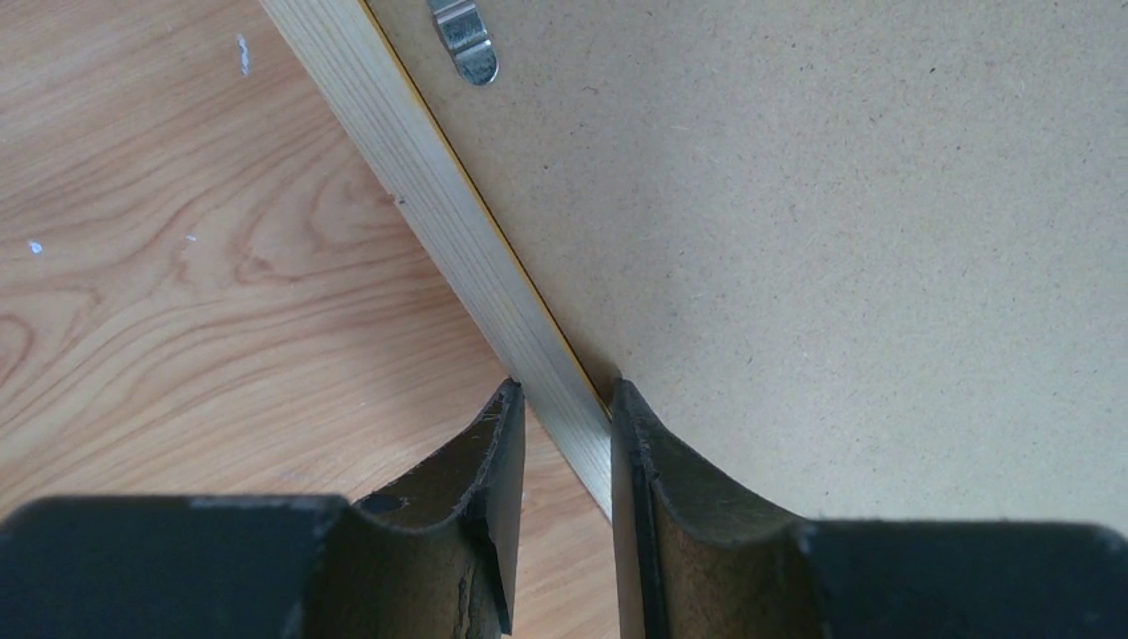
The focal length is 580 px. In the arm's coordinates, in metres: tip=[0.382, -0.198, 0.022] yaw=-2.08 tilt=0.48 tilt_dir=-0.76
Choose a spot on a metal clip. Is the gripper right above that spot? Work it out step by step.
Metal clip: at (467, 40)
Going straight down, the gripper lands at: (569, 391)
Error right in the image ≈ -0.021 m
Error up in the image ≈ 0.082 m
Image right, in the arm's axes = (cos(yaw), sin(yaw)) = (cos(-2.08), sin(-2.08)) = (-0.487, -0.873)
Image up, in the arm's axes = (-sin(yaw), cos(yaw)) = (0.873, -0.487)
Move = error right · image right + error up · image up = -0.021 · (-0.487, -0.873) + 0.082 · (0.873, -0.487) = (0.082, -0.022) m
Target = tip + move = (0.382, -0.198) + (0.082, -0.022) = (0.464, -0.220) m
Length of the move = √(0.082² + (-0.022)²) = 0.085 m
Lined up (within 0.02 m)? 0.085 ≥ 0.02, so no
